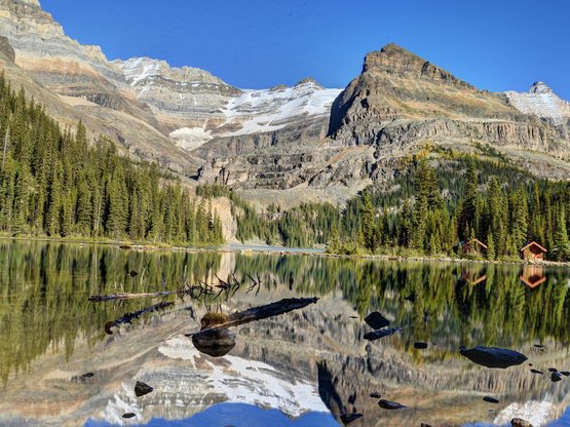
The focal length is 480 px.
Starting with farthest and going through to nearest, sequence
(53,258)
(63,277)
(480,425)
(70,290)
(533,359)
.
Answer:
(53,258) > (63,277) > (70,290) > (533,359) > (480,425)

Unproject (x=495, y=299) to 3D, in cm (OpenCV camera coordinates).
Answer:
(1635, 667, 3740)

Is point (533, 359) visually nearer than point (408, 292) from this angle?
Yes

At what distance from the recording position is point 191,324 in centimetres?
2309

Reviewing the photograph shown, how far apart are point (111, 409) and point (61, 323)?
372 inches

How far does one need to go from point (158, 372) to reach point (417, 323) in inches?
591

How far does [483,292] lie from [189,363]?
3303 centimetres

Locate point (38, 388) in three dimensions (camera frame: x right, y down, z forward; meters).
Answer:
(-6.70, 4.77, 13.30)

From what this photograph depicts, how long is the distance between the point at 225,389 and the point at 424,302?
22935 mm

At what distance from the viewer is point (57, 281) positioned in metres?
34.4

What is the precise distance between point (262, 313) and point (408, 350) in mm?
9424

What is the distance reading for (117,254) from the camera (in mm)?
73098

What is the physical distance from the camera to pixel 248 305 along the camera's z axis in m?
31.6

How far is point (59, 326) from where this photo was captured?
2004 centimetres

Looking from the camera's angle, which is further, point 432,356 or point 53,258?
point 53,258

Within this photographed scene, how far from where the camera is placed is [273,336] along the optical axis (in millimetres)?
22587

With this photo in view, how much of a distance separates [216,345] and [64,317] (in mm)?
7413

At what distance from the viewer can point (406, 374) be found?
1701 centimetres

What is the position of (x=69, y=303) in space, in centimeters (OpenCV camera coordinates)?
(-1131, 473, 2564)

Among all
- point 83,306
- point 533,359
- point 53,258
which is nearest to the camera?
point 533,359

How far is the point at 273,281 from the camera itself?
1944 inches

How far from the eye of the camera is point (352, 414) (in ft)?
43.4

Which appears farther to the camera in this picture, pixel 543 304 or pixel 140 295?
pixel 543 304
